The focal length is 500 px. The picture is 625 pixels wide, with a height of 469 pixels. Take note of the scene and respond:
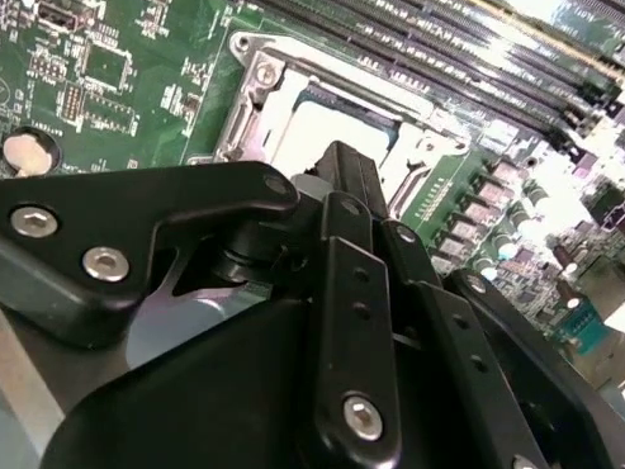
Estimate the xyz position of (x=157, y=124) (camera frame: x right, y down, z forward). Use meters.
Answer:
(-0.064, -0.045, 0.204)

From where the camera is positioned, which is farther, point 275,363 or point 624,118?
point 624,118

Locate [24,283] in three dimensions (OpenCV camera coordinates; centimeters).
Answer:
(-4.0, 0.7, 6.9)

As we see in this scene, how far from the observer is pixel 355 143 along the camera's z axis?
198 mm

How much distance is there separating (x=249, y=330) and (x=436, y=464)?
0.112ft

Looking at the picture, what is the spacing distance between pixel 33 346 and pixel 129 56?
5.82 inches

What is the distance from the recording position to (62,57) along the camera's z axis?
0.620 feet

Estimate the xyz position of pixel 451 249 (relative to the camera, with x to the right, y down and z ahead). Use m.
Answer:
(0.063, 0.006, 0.229)

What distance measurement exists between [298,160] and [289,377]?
0.448 feet

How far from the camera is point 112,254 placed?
7.6cm

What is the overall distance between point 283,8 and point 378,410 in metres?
0.15

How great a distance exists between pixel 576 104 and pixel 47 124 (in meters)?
0.21

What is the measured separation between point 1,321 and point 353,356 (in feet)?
0.17

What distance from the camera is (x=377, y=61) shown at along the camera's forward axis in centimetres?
18.4

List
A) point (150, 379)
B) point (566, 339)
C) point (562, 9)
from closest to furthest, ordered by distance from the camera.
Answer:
1. point (150, 379)
2. point (562, 9)
3. point (566, 339)

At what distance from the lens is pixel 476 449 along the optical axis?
2.83 inches

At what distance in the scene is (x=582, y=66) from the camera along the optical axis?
18.2 centimetres

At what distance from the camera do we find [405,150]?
20.1 cm

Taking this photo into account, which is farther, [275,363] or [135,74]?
[135,74]

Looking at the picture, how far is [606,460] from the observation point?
85 millimetres

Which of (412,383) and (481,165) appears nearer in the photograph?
(412,383)

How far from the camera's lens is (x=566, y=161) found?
0.685ft

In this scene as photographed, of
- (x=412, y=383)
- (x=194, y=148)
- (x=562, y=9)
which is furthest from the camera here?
(x=194, y=148)
